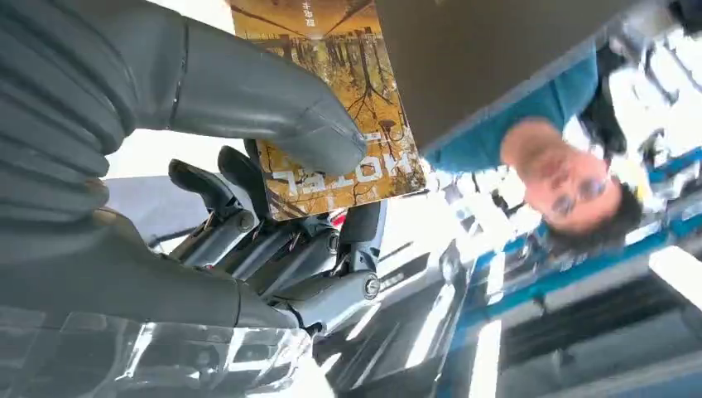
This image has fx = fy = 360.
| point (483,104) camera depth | 30.1 centimetres |
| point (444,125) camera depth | 31.7 centimetres |
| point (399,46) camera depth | 34.3 centimetres |
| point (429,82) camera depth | 32.7 centimetres |
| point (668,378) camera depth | 198.1 centimetres |
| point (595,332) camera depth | 300.3 centimetres |
